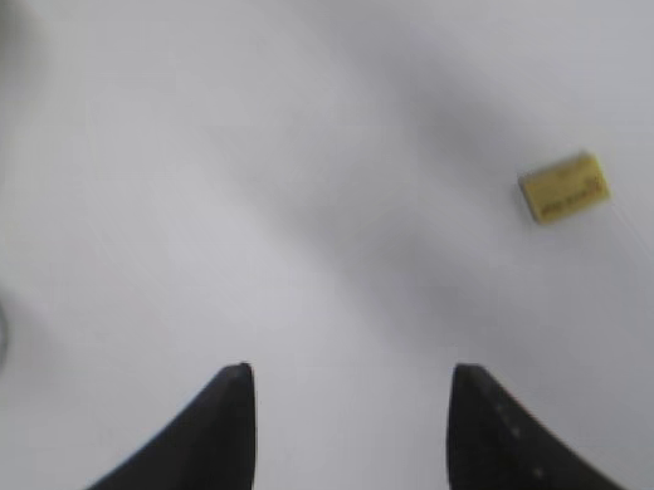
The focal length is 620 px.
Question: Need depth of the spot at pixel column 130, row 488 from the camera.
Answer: 7.7 centimeters

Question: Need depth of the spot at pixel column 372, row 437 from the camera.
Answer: 30.2 centimeters

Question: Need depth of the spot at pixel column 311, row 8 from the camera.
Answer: 27.1 centimeters

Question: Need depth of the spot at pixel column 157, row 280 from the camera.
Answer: 29.5 centimeters

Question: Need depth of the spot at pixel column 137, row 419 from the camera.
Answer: 30.7 centimeters

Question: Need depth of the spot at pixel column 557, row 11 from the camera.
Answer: 26.5 centimeters

